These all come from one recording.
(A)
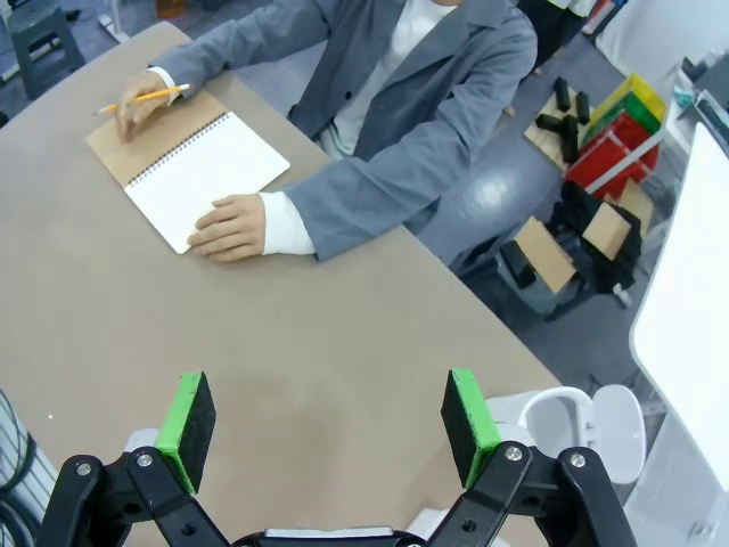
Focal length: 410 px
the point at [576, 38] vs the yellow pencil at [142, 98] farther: the point at [576, 38]
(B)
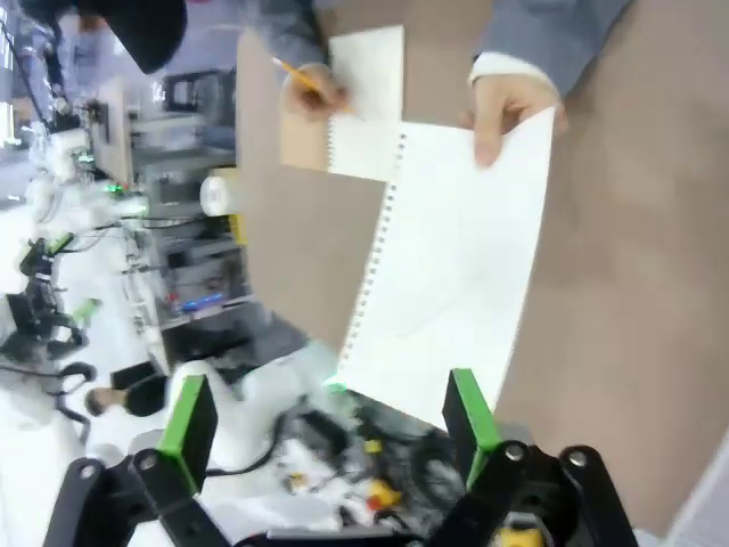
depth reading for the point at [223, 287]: 3.17 m
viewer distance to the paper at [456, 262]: 0.28 m
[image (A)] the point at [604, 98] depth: 2.45 m
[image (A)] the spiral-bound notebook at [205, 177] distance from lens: 0.56 m
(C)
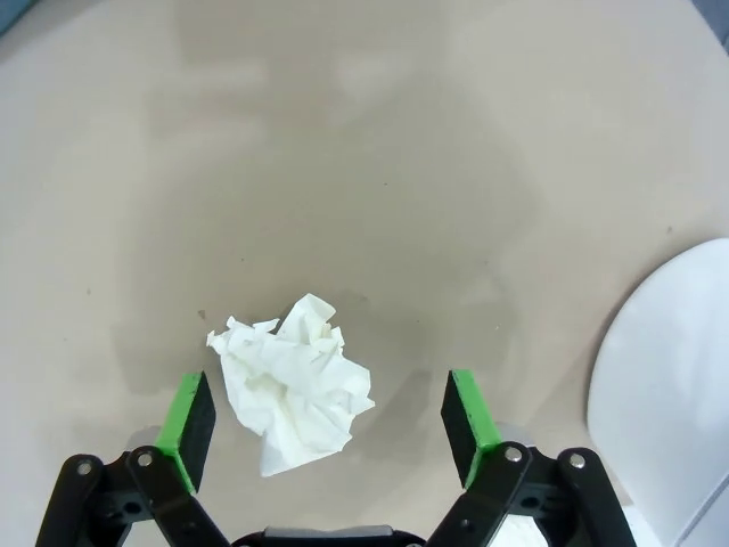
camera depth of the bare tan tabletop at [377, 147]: 0.12 m
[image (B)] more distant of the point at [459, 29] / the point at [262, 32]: the point at [262, 32]
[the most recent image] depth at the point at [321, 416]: 0.11 m
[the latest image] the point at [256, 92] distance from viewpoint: 0.10 m
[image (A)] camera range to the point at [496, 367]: 0.58 m
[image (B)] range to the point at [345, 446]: 1.07 m
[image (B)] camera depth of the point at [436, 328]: 0.27 m
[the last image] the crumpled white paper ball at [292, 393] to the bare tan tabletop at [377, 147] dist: 0.08 m
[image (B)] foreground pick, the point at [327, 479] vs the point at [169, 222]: the point at [327, 479]
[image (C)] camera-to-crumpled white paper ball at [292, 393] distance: 0.12 m
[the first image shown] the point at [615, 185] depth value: 1.70 m
